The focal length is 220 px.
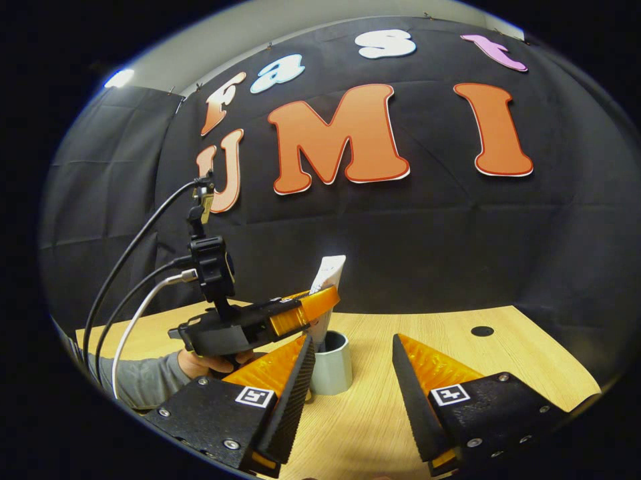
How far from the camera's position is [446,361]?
3.40 inches

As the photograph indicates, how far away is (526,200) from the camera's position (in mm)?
306

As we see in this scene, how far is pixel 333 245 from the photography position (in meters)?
0.549

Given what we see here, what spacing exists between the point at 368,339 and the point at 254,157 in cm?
62.5

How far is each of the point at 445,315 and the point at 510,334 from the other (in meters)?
0.192

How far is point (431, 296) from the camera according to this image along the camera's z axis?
0.463m

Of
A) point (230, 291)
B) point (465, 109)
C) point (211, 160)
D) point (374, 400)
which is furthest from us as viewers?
point (211, 160)

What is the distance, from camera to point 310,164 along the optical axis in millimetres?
516

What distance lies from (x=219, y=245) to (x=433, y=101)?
0.532m

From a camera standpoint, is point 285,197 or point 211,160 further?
point 211,160

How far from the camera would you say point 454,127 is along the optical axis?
0.347 m

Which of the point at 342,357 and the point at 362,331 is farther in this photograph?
the point at 362,331

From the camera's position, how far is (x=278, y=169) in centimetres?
56.0

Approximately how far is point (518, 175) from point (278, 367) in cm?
55.9

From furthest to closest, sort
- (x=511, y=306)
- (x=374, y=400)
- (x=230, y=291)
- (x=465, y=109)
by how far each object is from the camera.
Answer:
(x=511, y=306) > (x=465, y=109) > (x=374, y=400) > (x=230, y=291)

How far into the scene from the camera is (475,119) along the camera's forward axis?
316 millimetres

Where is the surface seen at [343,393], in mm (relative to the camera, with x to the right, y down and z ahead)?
(24, 248, 233)

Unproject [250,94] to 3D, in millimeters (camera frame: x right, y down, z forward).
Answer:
(-264, -561, 544)

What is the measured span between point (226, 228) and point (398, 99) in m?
0.697

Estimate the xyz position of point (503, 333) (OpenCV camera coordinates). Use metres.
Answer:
(0.349, 0.210, 0.267)

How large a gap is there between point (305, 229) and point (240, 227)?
25.3 cm

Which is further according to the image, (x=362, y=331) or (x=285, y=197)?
(x=285, y=197)

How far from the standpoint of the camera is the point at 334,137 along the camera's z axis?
0.468 metres
